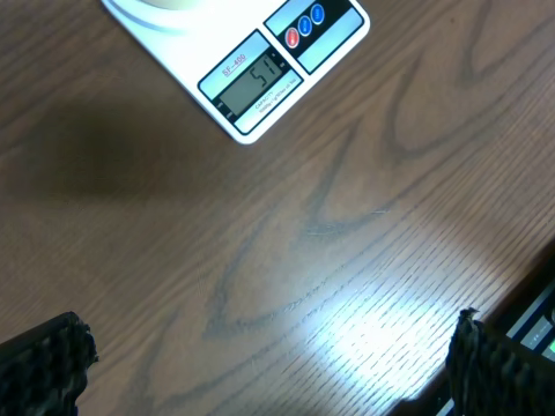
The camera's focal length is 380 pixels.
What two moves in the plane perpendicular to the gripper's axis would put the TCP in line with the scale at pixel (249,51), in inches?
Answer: 0.8 inches to the left, 2.1 inches up.
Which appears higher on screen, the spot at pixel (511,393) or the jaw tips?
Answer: The jaw tips.
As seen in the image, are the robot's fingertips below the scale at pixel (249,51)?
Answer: Yes.
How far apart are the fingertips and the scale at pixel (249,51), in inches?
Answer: 10.1 inches.
